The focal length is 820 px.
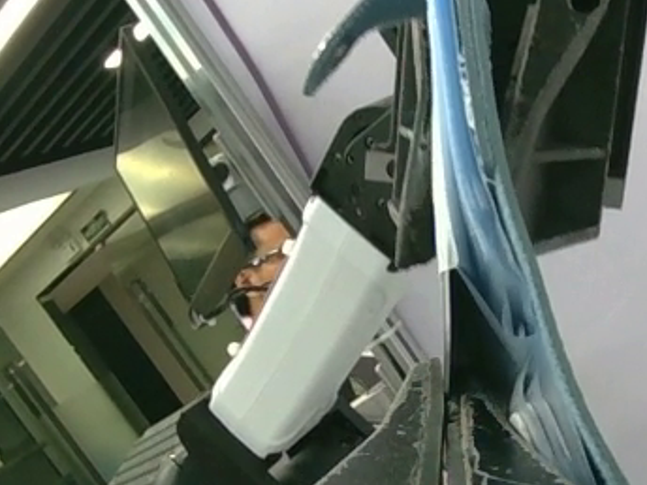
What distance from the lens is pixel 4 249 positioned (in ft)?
16.677

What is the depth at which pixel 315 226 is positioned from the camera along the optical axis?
1.281 feet

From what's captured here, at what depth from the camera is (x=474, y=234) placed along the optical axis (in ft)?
0.436

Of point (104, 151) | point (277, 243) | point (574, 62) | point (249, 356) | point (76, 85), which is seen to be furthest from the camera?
point (104, 151)

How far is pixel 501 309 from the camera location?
5.16 inches

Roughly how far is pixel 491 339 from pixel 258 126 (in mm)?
694

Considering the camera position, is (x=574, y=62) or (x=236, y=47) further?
(x=236, y=47)

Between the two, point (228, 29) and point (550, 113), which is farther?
point (228, 29)

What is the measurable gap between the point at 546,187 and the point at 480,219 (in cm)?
9.5

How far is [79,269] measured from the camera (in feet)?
16.609

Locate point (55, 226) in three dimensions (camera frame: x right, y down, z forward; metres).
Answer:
(-1.535, -0.085, 5.075)

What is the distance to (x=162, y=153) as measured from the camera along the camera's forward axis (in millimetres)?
751

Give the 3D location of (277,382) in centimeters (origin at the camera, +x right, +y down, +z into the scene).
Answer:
(-2.4, 7.7, 45.3)

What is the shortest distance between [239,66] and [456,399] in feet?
2.379

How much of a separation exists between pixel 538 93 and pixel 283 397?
301mm

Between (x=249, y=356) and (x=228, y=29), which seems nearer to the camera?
(x=249, y=356)

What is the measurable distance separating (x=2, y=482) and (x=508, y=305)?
526.8 centimetres

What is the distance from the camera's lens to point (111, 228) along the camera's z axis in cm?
500.2

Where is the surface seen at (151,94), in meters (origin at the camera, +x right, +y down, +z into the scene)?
(-0.135, -0.119, 0.697)

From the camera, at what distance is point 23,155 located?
14.882 feet

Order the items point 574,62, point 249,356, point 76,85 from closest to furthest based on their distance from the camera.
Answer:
point 574,62
point 249,356
point 76,85

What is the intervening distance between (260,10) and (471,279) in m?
0.688

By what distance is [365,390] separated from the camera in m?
0.805
